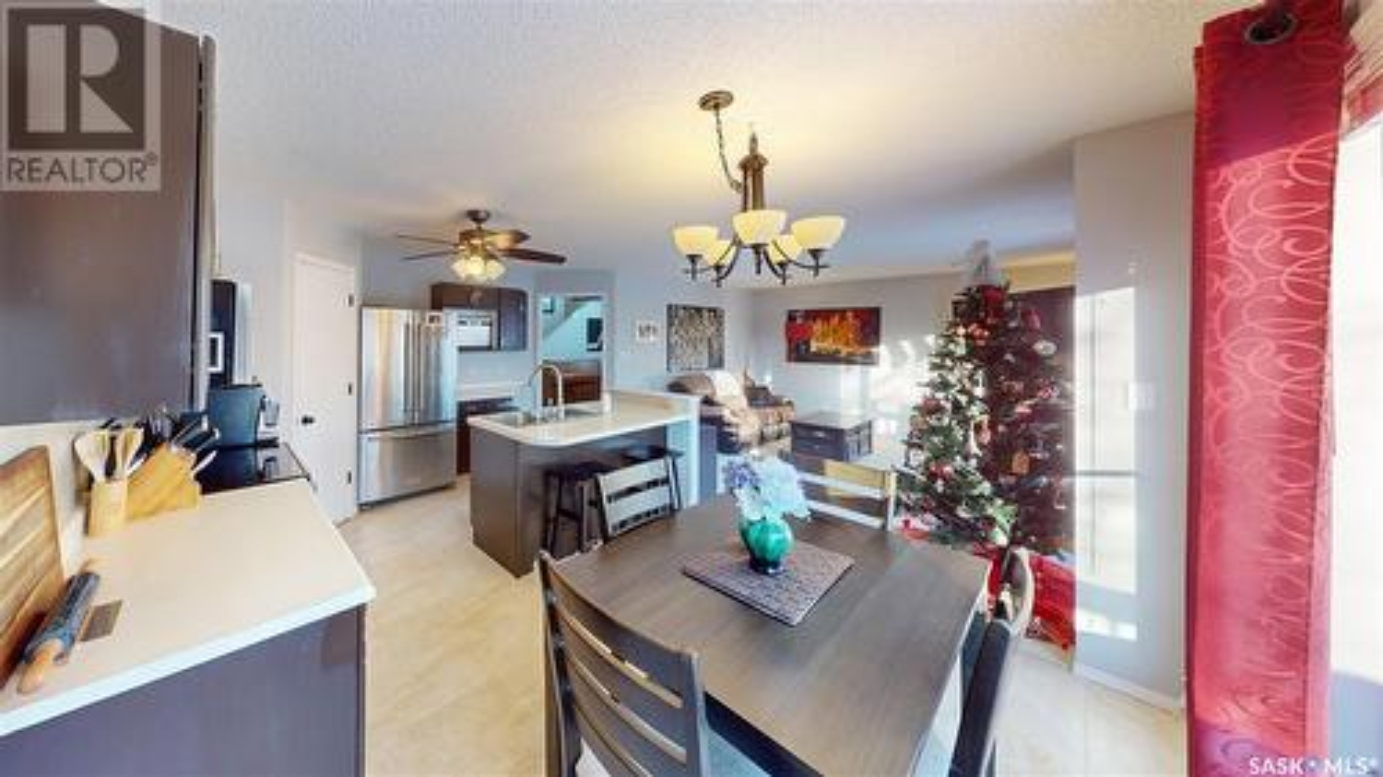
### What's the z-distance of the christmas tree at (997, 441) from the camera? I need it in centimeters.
316.7 cm

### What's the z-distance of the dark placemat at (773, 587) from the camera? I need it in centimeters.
169.4 cm

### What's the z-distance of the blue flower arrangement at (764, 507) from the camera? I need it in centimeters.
177.0 cm

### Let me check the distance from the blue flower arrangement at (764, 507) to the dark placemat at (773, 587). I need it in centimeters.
22.5 cm

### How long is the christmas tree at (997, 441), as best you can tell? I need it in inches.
80.4 in

